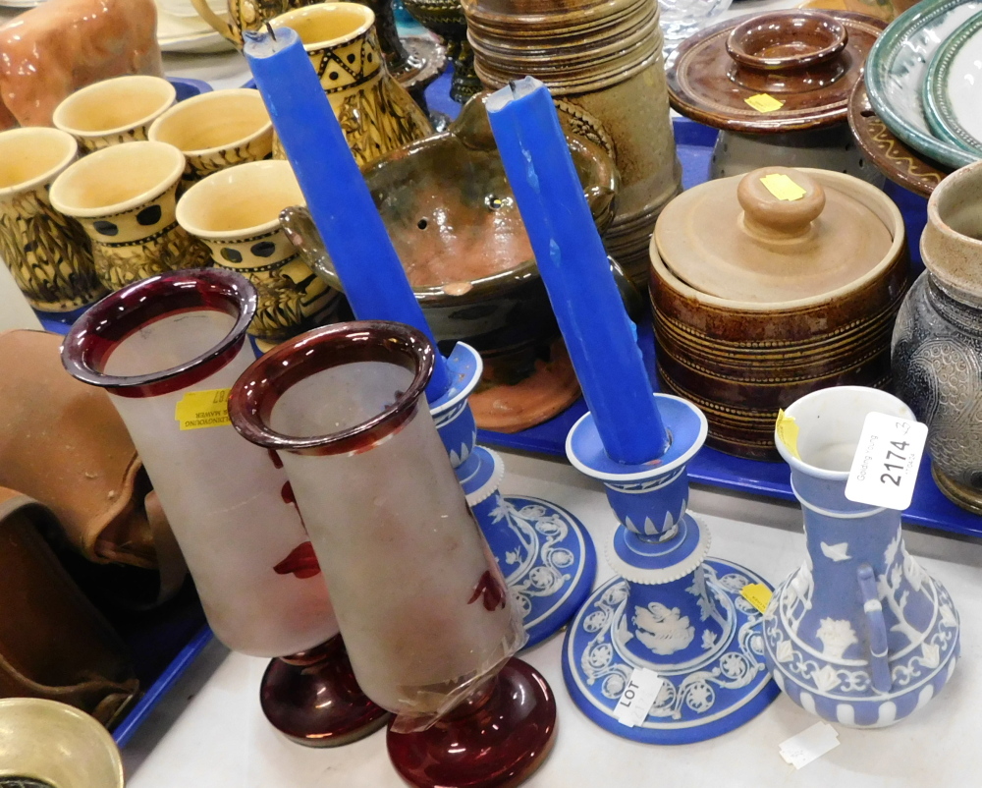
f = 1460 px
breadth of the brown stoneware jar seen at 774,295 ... 14.0 cm.
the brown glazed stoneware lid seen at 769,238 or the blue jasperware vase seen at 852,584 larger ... The blue jasperware vase.
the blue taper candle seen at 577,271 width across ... 2.4 cm.
